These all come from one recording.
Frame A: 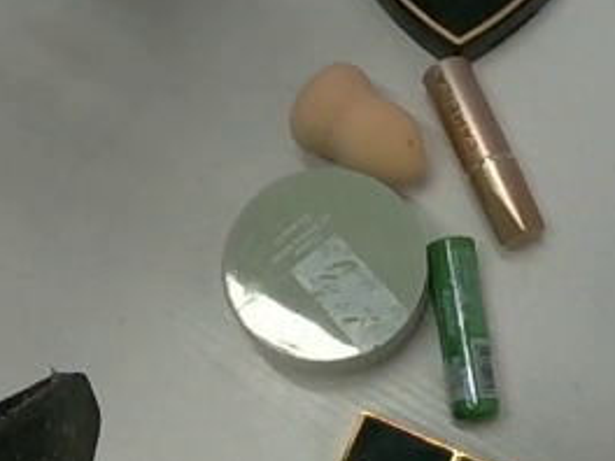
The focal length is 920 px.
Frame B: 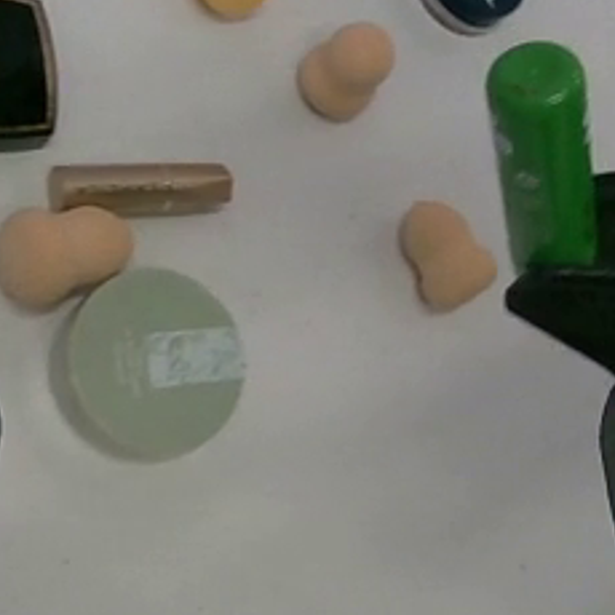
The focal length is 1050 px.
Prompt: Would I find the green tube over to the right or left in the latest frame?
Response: right

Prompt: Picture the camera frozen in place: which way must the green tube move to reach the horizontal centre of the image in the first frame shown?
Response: left

